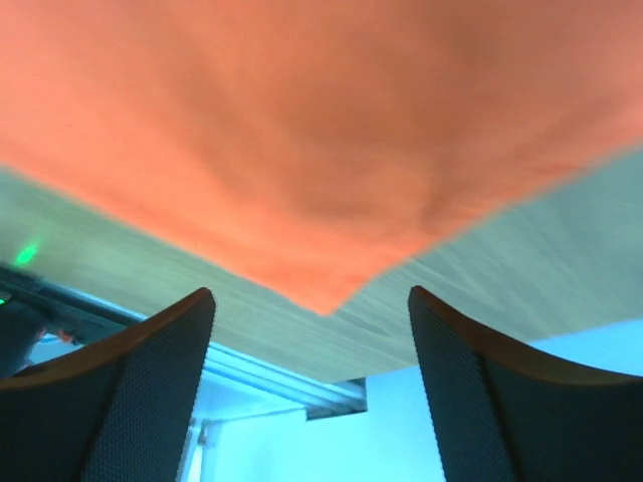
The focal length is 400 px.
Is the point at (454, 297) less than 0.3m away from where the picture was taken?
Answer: Yep
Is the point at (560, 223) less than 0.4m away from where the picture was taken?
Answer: Yep
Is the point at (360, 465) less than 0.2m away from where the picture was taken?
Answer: Nope
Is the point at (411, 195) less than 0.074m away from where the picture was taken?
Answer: Nope
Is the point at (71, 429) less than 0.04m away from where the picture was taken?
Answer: Nope
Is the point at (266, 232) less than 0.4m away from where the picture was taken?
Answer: Yep
